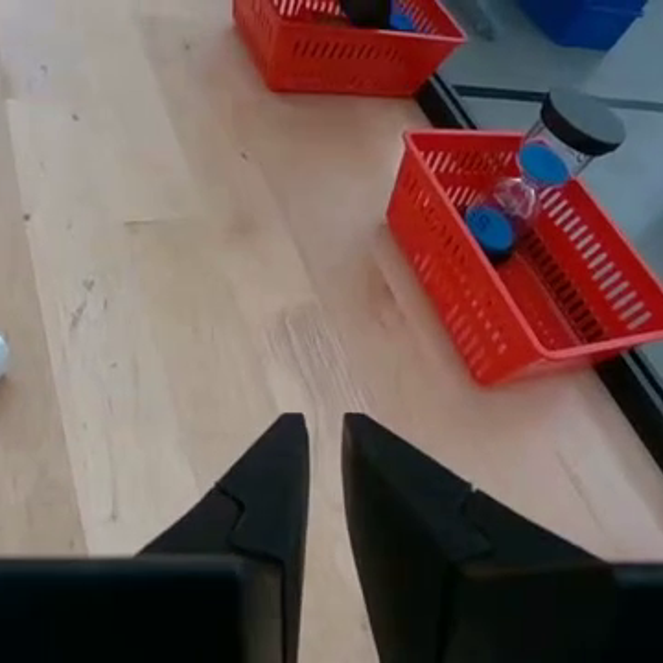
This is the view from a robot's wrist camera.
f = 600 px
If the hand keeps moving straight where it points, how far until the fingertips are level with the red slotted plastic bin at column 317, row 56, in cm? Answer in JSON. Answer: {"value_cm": 33.9}
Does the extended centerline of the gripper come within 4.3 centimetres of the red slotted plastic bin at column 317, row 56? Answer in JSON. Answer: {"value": false}
